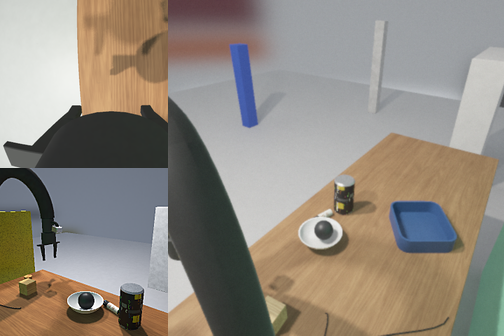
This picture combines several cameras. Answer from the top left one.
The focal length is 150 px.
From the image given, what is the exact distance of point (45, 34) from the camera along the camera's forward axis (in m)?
0.948

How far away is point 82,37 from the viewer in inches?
8.81

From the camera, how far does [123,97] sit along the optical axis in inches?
9.21

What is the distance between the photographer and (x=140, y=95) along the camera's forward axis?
0.229 meters

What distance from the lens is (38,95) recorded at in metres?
1.045

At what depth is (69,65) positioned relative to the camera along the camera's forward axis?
0.967 m

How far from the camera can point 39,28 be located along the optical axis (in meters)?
0.946
